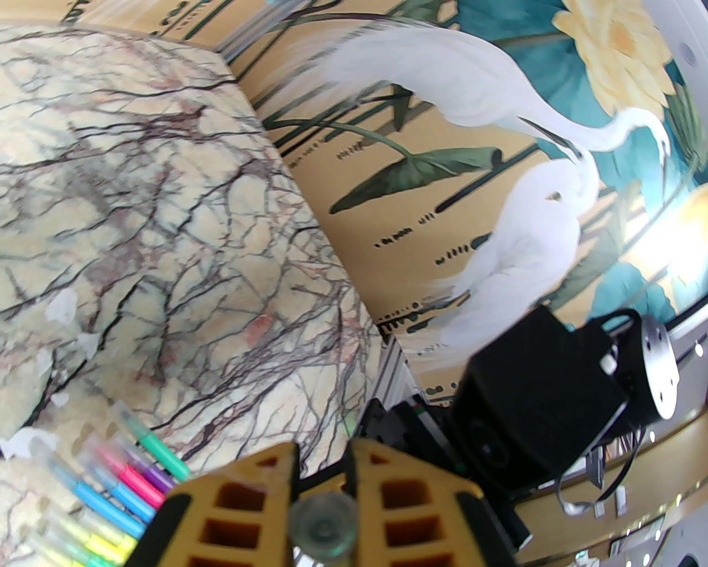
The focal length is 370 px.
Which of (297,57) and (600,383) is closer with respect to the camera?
(600,383)

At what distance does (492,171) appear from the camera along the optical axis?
0.62 meters

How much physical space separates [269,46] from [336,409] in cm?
70.3

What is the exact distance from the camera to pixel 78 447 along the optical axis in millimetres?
200

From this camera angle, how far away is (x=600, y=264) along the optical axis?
58.6 centimetres

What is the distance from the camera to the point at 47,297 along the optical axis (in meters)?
0.23

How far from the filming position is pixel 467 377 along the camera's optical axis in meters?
0.09

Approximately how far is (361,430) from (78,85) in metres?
0.60

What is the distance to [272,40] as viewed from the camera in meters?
0.66

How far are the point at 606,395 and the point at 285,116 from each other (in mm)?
747

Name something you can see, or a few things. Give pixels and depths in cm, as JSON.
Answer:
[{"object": "pen cap", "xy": [323, 524], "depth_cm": 5.5}]

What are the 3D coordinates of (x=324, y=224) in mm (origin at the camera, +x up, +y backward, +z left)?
(97, -756, -6)

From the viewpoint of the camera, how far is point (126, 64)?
39.6cm

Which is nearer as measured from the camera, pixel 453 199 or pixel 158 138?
pixel 158 138

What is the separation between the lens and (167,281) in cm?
34.6

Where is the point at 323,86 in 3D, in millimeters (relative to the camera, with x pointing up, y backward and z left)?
(366, -666, -5)

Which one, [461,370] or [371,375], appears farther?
[461,370]

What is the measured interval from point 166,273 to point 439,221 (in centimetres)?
51.5
